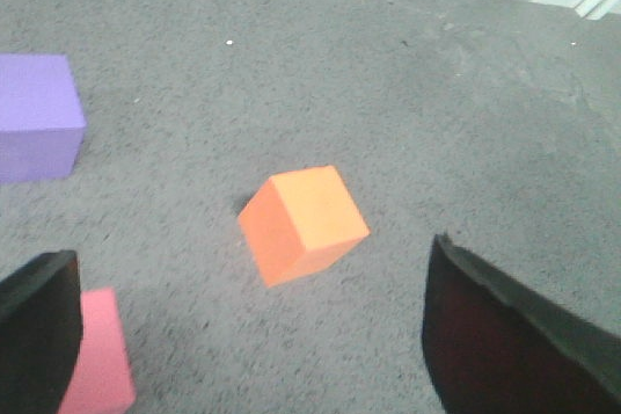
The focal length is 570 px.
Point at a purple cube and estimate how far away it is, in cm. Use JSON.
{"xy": [23, 118], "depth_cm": 34.5}
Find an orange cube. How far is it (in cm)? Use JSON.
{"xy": [301, 222], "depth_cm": 38.1}
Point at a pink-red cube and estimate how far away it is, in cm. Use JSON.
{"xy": [101, 370], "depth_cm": 28.2}
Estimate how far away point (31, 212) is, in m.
0.374
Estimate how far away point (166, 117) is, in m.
0.469
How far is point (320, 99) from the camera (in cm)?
56.2
